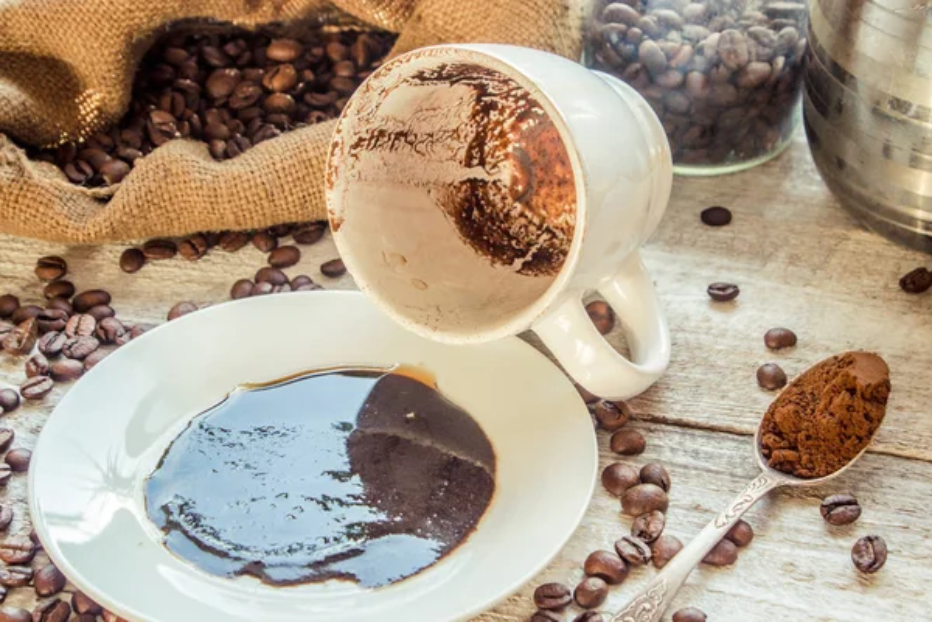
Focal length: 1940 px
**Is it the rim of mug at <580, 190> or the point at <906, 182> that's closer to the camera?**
the rim of mug at <580, 190>

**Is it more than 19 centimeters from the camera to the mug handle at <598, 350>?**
yep

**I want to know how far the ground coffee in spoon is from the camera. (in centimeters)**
45.7 centimeters

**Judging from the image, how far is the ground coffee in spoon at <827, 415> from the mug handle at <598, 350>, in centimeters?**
5.7 centimeters

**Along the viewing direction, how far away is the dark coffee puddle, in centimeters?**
44.9 centimeters

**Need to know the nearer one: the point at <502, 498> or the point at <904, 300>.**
the point at <502, 498>

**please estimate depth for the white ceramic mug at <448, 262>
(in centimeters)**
47.5 centimeters

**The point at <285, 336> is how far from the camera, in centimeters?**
49.2 centimeters

